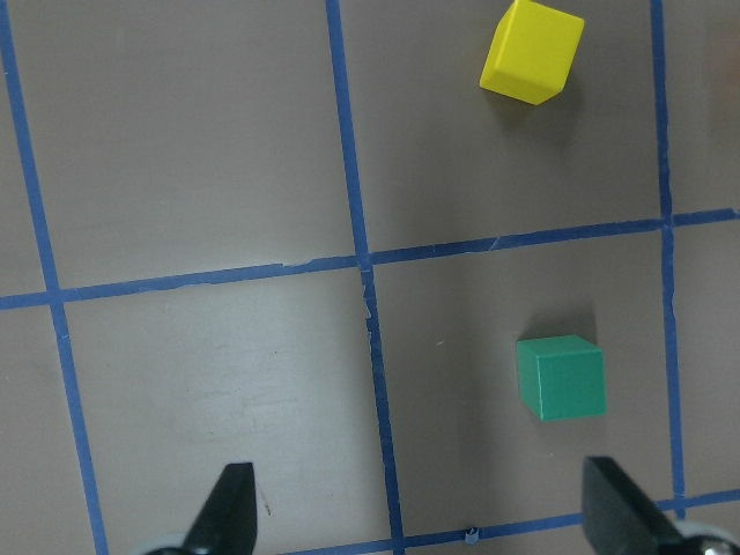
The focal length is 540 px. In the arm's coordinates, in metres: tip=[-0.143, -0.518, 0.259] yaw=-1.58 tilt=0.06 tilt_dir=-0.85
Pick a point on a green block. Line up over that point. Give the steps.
Green block: pixel (561, 369)
Going straight down, the gripper lands at: (375, 327)
Offset right in the image ≈ 0.132 m
Offset up in the image ≈ -0.026 m
Image right, in the arm's axes = (cos(yaw), sin(yaw)) = (cos(-1.58), sin(-1.58)) = (-0.009, -1.000)
Image up, in the arm's axes = (-sin(yaw), cos(yaw)) = (1.000, -0.009)
Move = offset right * image right + offset up * image up = 0.132 * (-0.009, -1.000) + (-0.026) * (1.000, -0.009) = (-0.027, -0.132) m
Goal = tip + move = (-0.143, -0.518) + (-0.027, -0.132) = (-0.170, -0.650) m
Distance to move = sqrt((-0.027)^2 + (-0.132)^2) = 0.135 m
Lined up before moving (within 0.02 m)? 0.135 >= 0.02, so no
